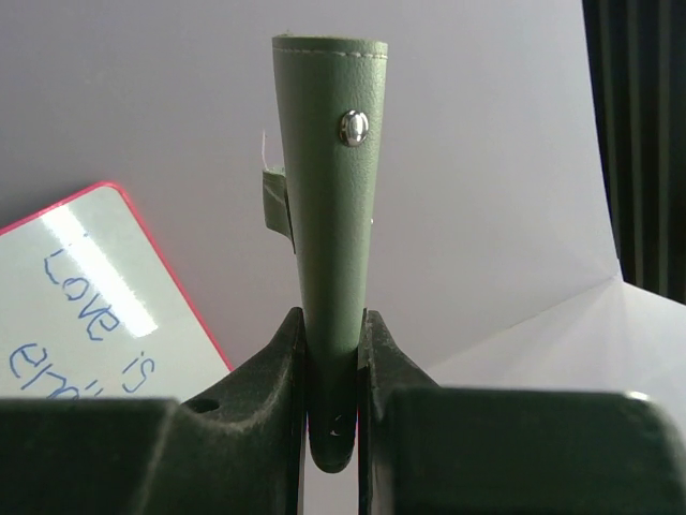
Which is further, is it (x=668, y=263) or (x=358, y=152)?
(x=668, y=263)

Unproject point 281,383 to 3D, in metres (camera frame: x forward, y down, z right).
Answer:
(0.086, 0.023, -0.011)

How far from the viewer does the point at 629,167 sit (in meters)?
2.47

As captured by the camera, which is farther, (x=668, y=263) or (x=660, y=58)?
(x=668, y=263)

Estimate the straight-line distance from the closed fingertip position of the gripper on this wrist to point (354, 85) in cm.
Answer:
8.1

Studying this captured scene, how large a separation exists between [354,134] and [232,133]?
0.57m

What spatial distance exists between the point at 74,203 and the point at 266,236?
244 millimetres

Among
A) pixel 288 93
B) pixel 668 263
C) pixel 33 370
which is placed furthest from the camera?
pixel 668 263

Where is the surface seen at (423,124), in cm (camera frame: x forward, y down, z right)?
(65.7, -18.8, 11.5)

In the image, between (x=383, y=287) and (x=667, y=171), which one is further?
(x=667, y=171)

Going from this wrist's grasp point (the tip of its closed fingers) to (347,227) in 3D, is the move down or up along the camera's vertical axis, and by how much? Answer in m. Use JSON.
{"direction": "up", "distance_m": 0.025}

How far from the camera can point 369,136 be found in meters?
0.09

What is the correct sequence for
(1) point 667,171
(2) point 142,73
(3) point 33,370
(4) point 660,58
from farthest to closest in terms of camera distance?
(1) point 667,171
(4) point 660,58
(2) point 142,73
(3) point 33,370

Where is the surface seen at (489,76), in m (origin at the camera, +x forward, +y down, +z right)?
(0.655, -0.257, 0.209)

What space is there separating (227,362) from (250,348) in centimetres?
4.1

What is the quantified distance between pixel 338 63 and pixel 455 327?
762 mm

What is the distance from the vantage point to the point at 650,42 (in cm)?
208.9

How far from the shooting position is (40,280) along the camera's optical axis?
0.53 metres

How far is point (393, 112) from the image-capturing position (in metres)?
0.64

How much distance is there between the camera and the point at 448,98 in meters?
0.65

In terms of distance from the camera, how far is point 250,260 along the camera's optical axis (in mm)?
690

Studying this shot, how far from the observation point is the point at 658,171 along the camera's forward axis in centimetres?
232.1

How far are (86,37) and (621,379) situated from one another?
828 mm

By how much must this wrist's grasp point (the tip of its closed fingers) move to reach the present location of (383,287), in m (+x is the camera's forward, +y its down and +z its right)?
(0.583, 0.027, 0.066)

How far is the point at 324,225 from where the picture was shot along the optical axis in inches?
3.81

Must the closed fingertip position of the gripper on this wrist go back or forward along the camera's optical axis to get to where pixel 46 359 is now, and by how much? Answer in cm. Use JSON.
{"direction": "forward", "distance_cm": 38.5}

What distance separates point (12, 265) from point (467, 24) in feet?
2.06
